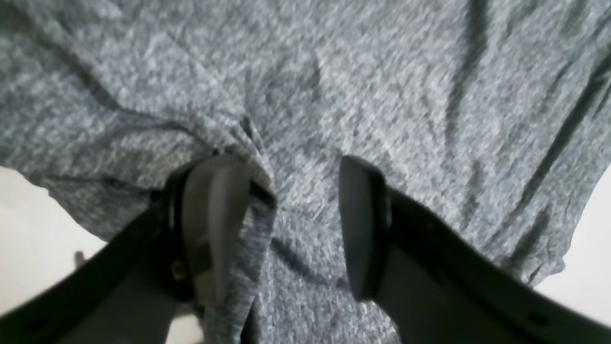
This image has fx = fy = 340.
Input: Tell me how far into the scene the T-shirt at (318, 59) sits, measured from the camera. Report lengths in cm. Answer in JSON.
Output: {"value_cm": 17.2}
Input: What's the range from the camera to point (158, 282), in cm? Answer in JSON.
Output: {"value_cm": 7.6}
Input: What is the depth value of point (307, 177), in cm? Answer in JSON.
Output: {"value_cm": 17.4}
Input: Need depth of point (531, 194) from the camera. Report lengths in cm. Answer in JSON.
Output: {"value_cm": 21.4}
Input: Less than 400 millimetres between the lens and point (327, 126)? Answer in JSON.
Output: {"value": true}
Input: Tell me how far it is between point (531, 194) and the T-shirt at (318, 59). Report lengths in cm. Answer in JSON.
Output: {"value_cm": 15.3}
